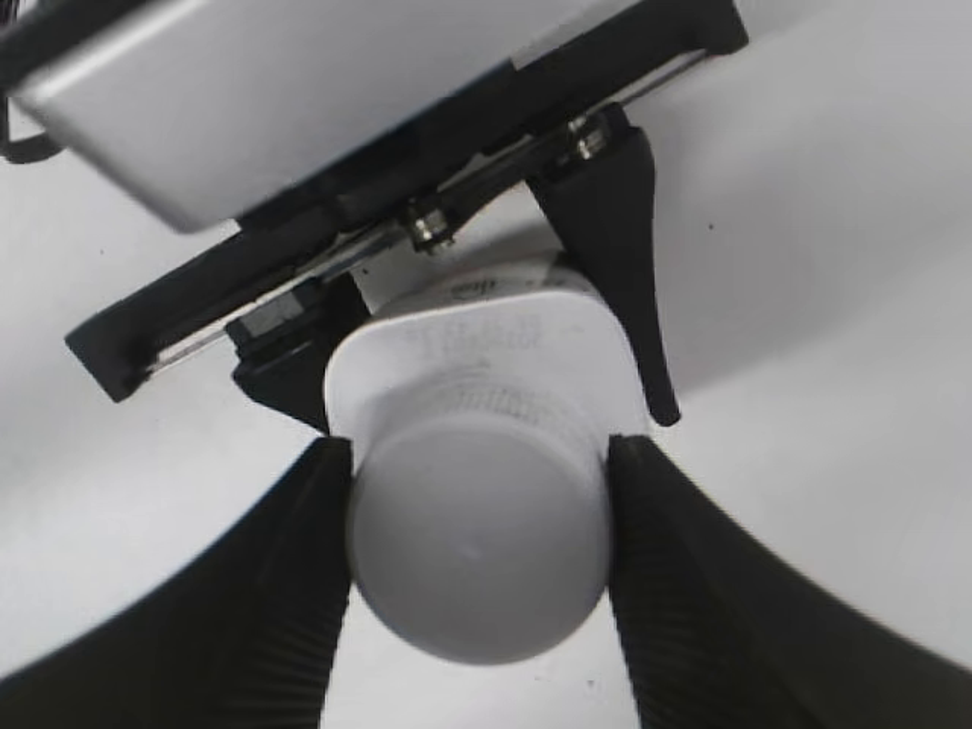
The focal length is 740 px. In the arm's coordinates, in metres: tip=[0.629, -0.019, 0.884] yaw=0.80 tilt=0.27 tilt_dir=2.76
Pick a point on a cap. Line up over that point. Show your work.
Cap: at (479, 544)
Spot straight below the gripper: (482, 492)
Error right in the picture ≈ 0.001 m
Error up in the picture ≈ 0.001 m
Picture right, in the arm's axes = (cos(yaw), sin(yaw)) = (cos(0.80), sin(0.80)) = (0.697, 0.717)
Picture up, in the arm's axes = (-sin(yaw), cos(yaw)) = (-0.717, 0.697)
Move = error right × picture right + error up × picture up = 0.001 × (0.697, 0.717) + 0.001 × (-0.717, 0.697) = (0.000, 0.001) m
Goal = tip + move = (0.629, -0.019) + (0.000, 0.001) = (0.629, -0.018) m
Distance to move = √(0.000² + 0.001²) = 0.001 m
Lined up to begin with (within 0.02 m)? 0.001 < 0.02, so yes
